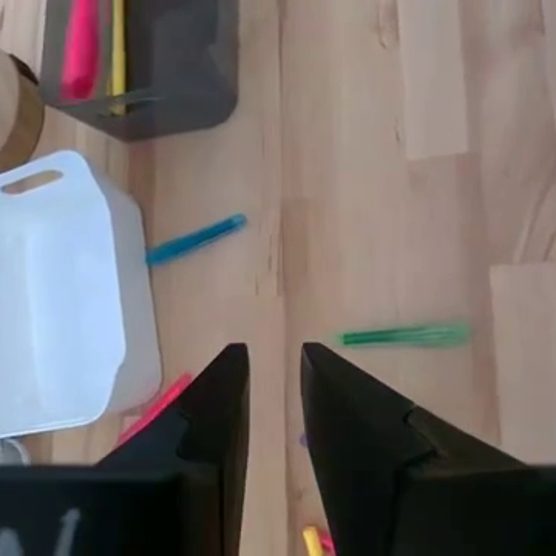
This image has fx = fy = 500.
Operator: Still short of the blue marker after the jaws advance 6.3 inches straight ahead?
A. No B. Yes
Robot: B. Yes
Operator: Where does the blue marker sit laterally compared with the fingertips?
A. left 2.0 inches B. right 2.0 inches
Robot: A. left 2.0 inches
